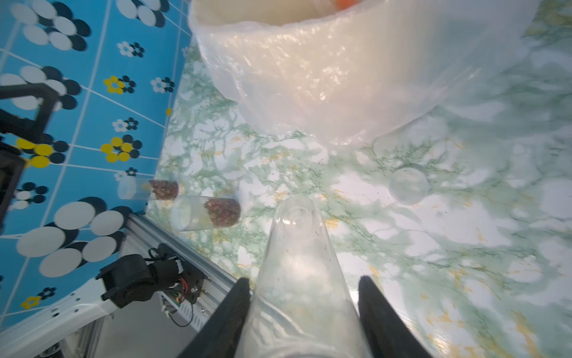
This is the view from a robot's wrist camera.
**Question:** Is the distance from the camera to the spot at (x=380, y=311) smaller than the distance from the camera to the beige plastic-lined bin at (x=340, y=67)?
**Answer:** yes

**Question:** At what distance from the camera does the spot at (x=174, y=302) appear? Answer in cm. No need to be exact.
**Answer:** Roughly 53 centimetres from the viewpoint.

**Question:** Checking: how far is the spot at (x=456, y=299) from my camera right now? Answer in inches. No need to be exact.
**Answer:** 10 inches, roughly.

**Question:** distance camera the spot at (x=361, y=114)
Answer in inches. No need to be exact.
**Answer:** Around 6 inches.

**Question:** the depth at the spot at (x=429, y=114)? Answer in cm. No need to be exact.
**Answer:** Depth: 30 centimetres.

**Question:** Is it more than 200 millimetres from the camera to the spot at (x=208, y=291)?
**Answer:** yes

